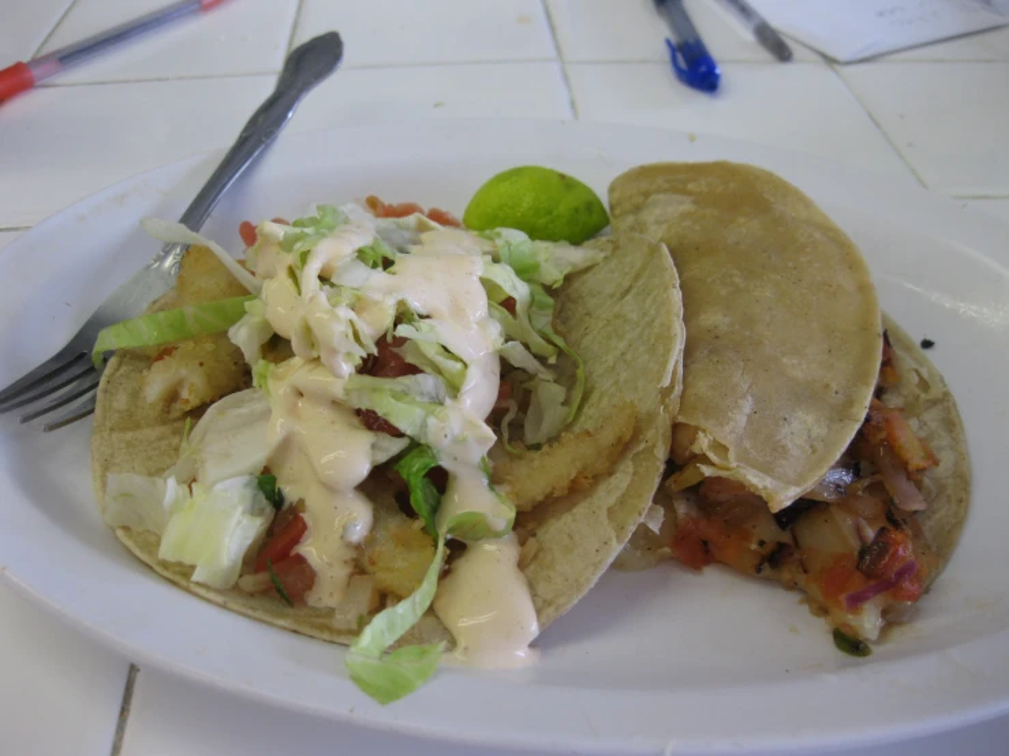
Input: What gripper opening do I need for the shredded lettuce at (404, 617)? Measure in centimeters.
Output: 1.4 cm.
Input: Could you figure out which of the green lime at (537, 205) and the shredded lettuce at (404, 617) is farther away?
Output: The green lime.
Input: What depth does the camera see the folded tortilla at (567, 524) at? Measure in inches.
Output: 8.1 in.
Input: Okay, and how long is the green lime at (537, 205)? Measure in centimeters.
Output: 3.9 cm.
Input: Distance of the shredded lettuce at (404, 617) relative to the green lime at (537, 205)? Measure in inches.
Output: 5.1 in.
